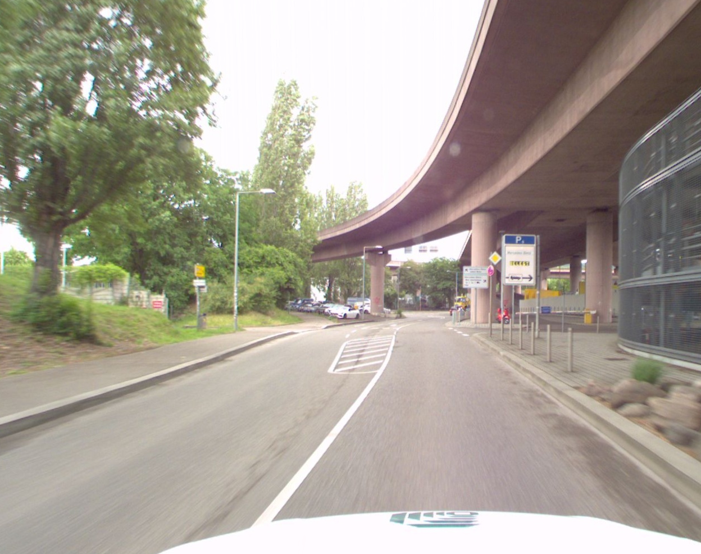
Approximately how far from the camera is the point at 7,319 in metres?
17.6

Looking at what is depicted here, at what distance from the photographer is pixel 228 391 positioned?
34.6 feet

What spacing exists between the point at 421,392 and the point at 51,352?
1195 cm

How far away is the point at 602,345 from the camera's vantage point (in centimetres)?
1747

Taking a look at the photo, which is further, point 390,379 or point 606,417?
point 390,379

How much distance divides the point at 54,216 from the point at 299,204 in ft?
129

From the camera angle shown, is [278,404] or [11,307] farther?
[11,307]

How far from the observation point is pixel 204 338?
25200mm

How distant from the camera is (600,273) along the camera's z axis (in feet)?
131

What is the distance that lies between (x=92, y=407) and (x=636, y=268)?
1351 centimetres

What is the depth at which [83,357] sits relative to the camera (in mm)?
17073

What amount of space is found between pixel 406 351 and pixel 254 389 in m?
8.49

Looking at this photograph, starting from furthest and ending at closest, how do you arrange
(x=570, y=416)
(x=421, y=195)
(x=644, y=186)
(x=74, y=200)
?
(x=421, y=195), (x=74, y=200), (x=644, y=186), (x=570, y=416)

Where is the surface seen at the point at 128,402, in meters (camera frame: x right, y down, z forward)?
(-3.61, 2.09, 9.70)

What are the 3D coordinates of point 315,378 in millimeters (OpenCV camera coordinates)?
(-662, 2199, 12056)

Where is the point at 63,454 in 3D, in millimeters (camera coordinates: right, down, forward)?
(-3062, 1924, 6393)

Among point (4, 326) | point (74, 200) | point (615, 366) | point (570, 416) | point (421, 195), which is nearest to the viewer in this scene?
point (570, 416)

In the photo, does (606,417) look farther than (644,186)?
No

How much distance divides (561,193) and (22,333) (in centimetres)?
3096

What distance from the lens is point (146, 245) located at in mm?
46028

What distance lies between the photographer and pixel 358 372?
1283cm

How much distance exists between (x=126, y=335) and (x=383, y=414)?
1752cm

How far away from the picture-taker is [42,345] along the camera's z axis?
17.0m
